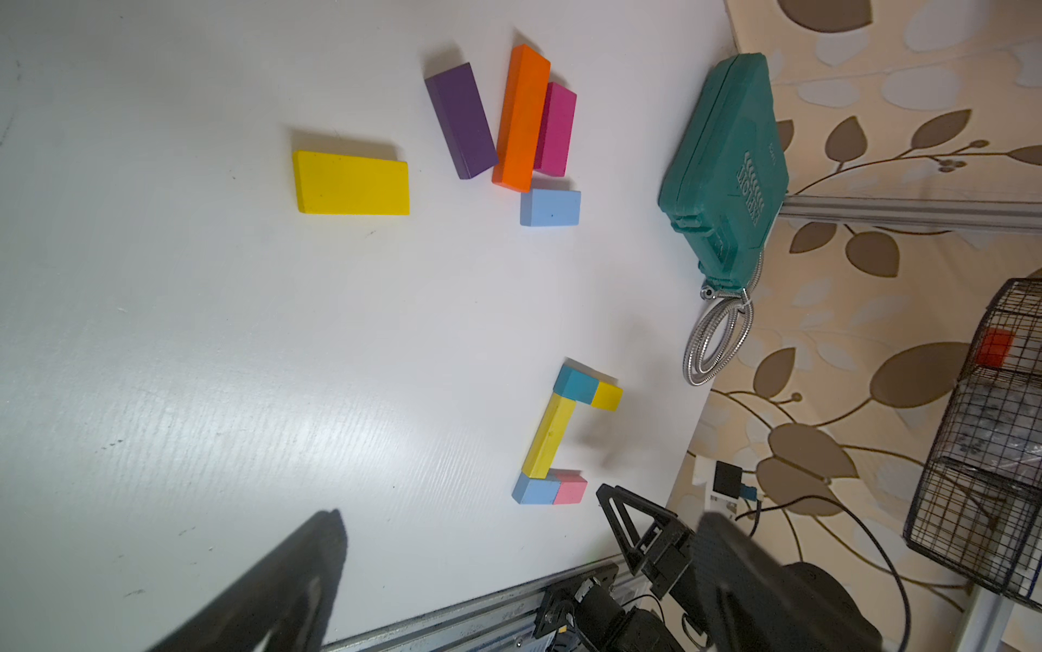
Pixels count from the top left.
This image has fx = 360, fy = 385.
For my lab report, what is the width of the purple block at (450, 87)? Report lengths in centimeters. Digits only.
3
